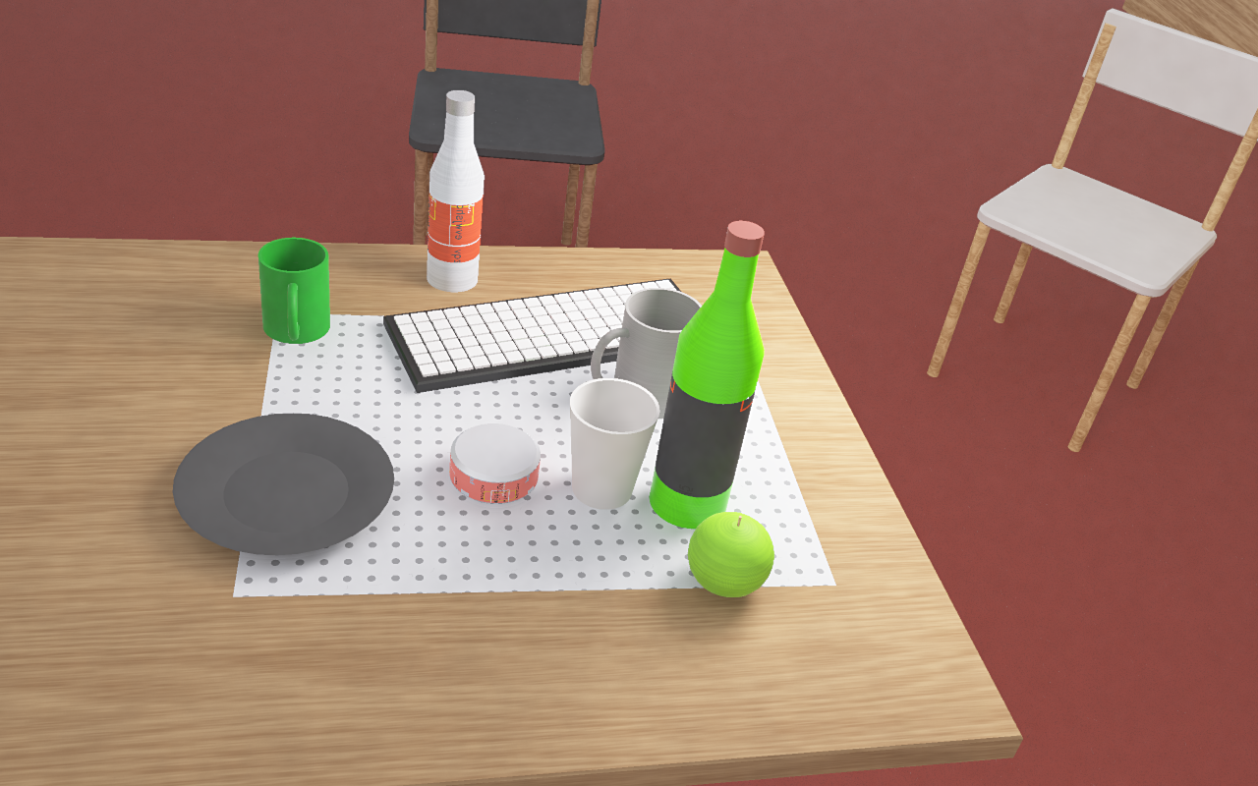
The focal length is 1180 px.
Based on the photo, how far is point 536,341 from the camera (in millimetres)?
1299

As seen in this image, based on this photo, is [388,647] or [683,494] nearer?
[388,647]

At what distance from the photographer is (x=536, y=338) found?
1.303 metres

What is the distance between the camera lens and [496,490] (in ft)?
3.586

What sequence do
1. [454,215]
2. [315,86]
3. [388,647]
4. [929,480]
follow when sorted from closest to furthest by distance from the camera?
[388,647]
[454,215]
[929,480]
[315,86]

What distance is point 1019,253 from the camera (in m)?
3.078

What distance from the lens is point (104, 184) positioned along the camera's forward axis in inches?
124.85

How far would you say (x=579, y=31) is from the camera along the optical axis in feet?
9.463

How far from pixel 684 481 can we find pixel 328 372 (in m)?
0.407

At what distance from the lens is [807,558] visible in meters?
1.104

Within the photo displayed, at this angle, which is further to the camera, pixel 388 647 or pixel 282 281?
pixel 282 281

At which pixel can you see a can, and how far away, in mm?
[494,463], 1101 mm

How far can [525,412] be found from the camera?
4.017 ft

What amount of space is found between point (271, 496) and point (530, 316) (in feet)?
1.259

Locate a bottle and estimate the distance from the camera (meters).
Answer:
(711, 391), 1.019 meters

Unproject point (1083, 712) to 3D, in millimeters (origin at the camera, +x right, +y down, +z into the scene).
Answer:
(822, 578, 2139)

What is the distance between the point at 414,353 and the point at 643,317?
0.245 m

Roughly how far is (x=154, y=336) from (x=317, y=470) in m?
0.282

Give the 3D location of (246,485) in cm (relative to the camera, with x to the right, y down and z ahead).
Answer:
(-34.9, 8.5, 107.9)
